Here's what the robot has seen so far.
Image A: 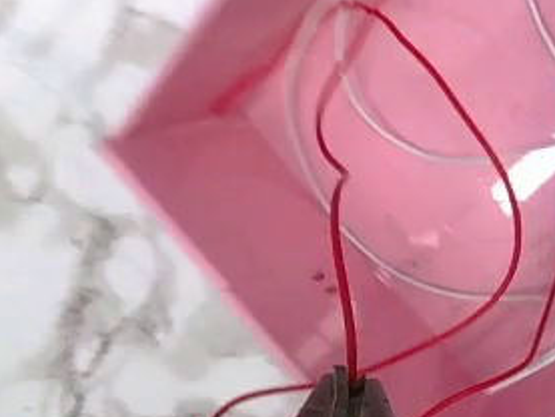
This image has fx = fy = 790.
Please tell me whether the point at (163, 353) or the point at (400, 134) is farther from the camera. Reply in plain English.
Looks like the point at (163, 353).
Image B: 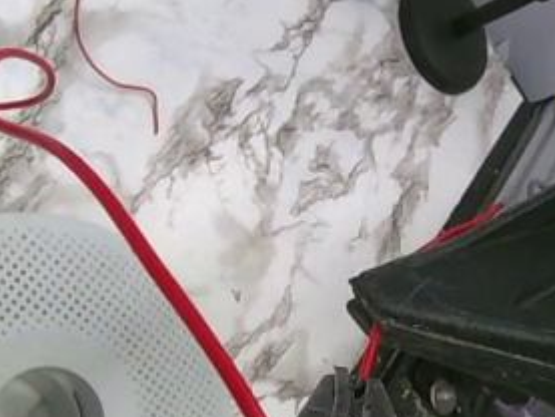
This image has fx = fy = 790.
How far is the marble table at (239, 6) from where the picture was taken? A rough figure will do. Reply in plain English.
About 59 centimetres from the camera.
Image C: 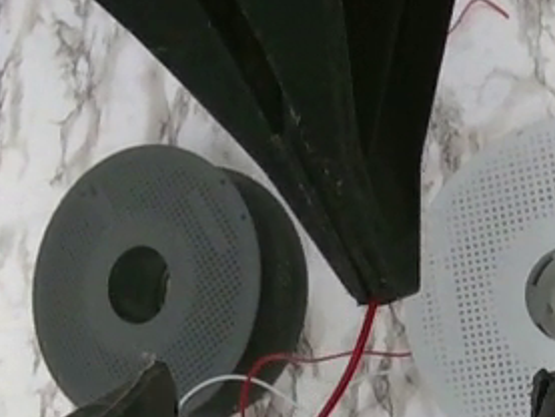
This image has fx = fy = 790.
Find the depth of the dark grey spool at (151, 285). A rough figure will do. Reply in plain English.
Looks like 61 centimetres.
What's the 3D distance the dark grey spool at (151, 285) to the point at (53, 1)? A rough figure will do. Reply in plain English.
Around 31 centimetres, point to point.
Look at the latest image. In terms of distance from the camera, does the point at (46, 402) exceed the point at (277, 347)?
yes
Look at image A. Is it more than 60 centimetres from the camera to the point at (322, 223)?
no
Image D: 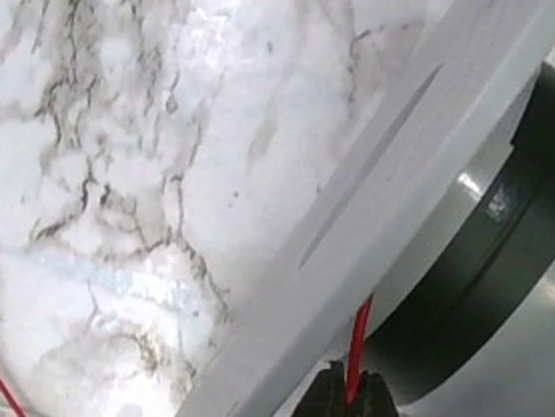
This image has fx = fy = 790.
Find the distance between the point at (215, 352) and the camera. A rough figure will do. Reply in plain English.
The point at (215, 352) sits about 27 centimetres away.
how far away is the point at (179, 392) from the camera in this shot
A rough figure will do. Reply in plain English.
Depth: 27 centimetres.
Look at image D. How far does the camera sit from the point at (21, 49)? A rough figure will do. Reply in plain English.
Somewhere near 27 centimetres.
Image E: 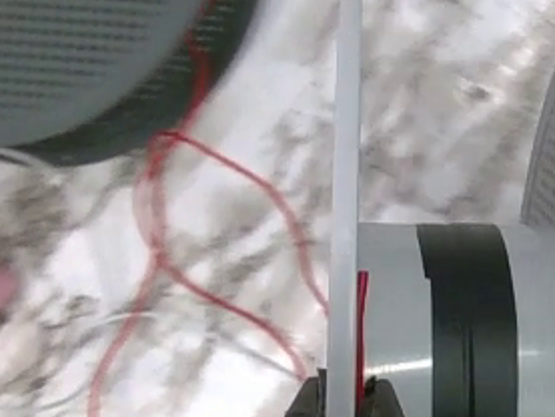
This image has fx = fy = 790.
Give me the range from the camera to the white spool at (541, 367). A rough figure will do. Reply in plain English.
It's 15 centimetres away.
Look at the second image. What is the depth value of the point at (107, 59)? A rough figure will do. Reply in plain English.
Maybe 51 centimetres.
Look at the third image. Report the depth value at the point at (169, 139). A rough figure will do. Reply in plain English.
Estimated at 66 centimetres.
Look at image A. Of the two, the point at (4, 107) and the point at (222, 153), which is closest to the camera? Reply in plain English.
The point at (222, 153).
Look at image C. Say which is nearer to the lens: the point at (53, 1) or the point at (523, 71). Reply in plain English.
Looks like the point at (523, 71).
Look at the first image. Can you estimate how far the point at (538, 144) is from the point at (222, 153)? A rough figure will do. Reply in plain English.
Around 11 centimetres, point to point.
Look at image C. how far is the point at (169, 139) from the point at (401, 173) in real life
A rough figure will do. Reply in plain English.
Close to 52 centimetres.
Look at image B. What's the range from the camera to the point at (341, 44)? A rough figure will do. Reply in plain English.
Roughly 65 centimetres.
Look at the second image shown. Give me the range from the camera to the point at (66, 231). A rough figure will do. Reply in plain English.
Its depth is about 40 centimetres.
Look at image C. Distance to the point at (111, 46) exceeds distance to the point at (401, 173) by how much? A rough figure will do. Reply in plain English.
By about 56 centimetres.
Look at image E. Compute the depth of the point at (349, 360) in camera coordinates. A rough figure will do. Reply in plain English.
10 centimetres from the camera.
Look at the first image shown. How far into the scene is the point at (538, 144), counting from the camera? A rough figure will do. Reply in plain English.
It's roughly 25 centimetres from the lens.
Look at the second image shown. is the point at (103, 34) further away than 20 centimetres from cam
yes
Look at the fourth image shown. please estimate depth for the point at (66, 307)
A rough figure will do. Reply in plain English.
About 27 centimetres.
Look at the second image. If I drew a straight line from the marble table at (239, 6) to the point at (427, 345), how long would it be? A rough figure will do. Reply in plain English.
Around 45 centimetres.
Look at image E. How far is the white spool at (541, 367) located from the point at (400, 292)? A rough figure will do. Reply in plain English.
Just about 3 centimetres.
